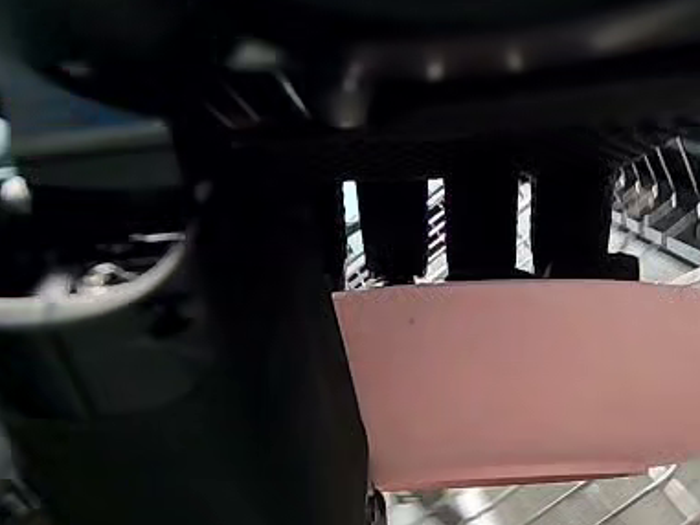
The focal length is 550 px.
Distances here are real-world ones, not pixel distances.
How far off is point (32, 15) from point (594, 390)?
0.262 feet

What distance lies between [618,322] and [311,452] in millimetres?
50

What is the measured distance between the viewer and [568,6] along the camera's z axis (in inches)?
1.84

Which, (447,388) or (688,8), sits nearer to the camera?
(688,8)

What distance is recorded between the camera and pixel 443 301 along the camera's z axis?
0.081 m

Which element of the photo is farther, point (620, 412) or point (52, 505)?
point (620, 412)

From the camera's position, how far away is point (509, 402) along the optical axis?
0.082 metres

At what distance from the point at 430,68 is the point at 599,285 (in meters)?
0.043

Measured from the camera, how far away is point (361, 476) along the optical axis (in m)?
0.071

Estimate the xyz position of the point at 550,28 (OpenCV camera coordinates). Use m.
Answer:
(0.017, -0.020, 0.049)

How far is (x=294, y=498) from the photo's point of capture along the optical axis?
59mm

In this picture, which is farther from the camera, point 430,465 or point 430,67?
point 430,465

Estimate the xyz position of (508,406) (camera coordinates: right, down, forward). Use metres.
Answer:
(0.024, 0.022, 0.082)

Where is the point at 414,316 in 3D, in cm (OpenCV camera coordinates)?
(0.9, 0.8, 8.1)

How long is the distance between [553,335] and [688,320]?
0.073 ft

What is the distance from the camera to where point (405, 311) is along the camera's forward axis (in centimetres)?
8.1

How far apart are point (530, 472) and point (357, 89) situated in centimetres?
6.5

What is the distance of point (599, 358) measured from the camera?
8.0cm

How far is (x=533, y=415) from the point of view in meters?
0.082

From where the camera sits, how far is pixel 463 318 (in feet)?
0.264

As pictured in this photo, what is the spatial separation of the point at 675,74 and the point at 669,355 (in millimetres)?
48
